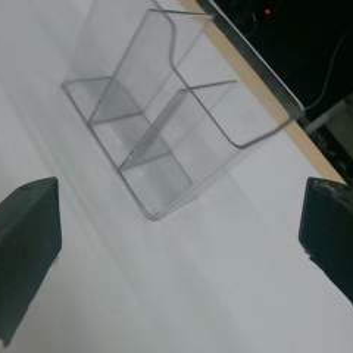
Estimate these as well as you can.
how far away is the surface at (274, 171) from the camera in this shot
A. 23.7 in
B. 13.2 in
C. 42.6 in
B. 13.2 in

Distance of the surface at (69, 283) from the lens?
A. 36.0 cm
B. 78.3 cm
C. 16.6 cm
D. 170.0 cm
C. 16.6 cm

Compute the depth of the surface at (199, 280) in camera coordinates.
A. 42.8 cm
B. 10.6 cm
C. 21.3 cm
C. 21.3 cm

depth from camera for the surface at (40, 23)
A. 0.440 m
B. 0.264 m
B. 0.264 m

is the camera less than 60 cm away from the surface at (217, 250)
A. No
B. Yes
B. Yes

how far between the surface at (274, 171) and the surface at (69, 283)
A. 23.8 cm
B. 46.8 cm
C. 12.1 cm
A. 23.8 cm

